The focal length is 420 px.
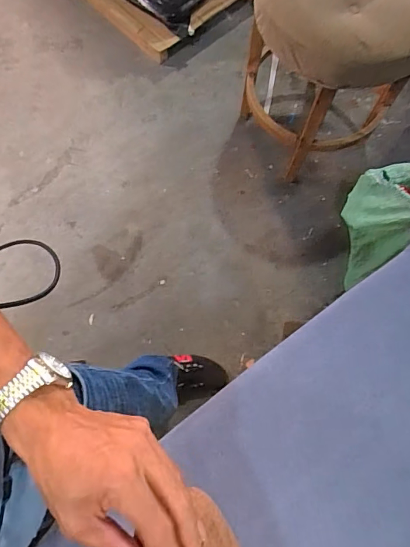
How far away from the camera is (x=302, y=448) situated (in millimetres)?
491

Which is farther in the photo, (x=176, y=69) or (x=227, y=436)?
(x=176, y=69)

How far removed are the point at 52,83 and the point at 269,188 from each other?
0.941m

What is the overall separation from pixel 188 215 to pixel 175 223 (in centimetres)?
5.3

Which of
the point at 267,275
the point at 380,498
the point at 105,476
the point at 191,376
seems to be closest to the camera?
the point at 105,476

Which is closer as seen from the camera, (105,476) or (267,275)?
(105,476)

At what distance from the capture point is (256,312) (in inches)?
50.07

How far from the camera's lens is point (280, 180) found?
139.6 cm

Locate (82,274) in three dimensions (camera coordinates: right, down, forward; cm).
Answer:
(-38.7, 0.2, 131.6)

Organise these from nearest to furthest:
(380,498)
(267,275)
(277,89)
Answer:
1. (380,498)
2. (267,275)
3. (277,89)

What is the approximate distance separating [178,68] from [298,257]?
0.873 m

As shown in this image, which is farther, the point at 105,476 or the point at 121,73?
the point at 121,73

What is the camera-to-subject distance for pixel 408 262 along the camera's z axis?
1.802 ft

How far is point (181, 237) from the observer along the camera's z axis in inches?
53.02

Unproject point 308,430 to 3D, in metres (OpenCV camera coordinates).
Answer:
(0.118, 0.179, 0.497)

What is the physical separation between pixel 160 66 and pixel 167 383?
4.098ft

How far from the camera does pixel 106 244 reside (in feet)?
4.442

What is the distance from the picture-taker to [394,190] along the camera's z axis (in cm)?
73.2

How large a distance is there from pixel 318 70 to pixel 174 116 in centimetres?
72.0

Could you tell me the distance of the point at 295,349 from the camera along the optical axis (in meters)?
0.530

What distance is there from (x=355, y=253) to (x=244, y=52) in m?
0.967

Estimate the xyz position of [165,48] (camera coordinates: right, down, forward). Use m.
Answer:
(-0.146, -0.831, 1.475)

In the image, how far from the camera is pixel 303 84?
147.4 centimetres
